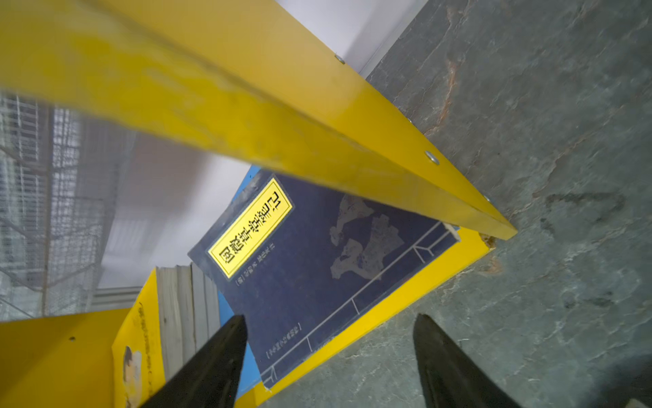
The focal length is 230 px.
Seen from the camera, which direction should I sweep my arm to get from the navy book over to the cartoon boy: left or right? left
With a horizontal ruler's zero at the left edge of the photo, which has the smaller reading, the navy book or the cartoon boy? the cartoon boy
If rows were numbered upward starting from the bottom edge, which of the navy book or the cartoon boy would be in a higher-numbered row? the navy book
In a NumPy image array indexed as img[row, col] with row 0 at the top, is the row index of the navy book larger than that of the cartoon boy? no
